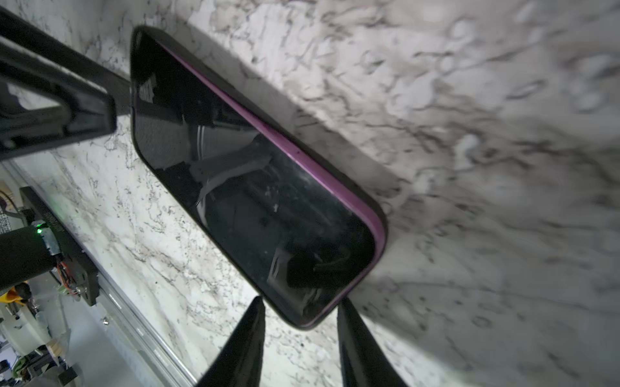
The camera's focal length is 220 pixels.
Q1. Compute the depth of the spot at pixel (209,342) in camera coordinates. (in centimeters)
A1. 17.2

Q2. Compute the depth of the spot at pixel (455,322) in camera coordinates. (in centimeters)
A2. 8.0

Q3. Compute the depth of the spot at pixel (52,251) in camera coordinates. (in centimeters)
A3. 28.0

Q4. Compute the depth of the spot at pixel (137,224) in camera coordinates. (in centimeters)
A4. 18.3

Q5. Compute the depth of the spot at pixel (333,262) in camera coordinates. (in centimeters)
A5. 8.3

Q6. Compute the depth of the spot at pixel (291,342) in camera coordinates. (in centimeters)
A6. 12.6

